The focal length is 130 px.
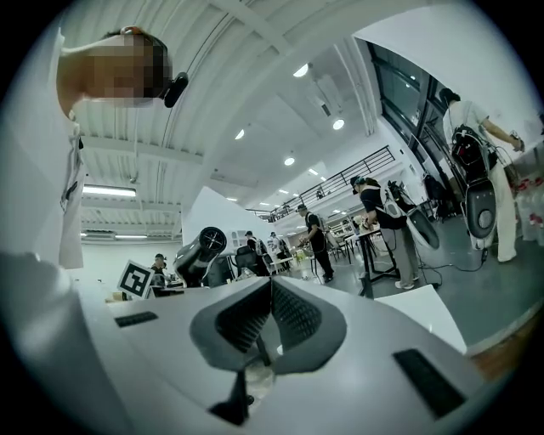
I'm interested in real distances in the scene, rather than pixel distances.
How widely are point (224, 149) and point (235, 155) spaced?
4580 mm

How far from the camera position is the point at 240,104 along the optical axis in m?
1.120

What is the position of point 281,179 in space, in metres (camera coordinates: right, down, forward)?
(0.556, -2.058, 7.776)

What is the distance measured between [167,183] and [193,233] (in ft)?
4.322

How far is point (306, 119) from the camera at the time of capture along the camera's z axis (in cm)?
464.2

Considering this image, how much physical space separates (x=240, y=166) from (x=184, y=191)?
4402mm

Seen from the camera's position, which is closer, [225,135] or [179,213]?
[225,135]

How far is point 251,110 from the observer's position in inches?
48.10

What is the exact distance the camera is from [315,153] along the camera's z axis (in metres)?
6.352

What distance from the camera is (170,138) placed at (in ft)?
4.359

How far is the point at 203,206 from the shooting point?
3462 millimetres

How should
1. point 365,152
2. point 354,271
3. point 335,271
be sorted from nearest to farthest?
point 354,271
point 335,271
point 365,152

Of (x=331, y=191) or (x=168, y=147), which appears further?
(x=331, y=191)

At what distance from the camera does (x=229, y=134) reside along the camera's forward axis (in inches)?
56.49

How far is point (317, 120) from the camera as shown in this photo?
15.403 feet

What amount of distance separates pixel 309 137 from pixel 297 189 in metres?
3.256

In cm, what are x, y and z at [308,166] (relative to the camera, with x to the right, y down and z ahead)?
(205.0, -264.9, 686.4)

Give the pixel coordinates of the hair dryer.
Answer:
[200,249]
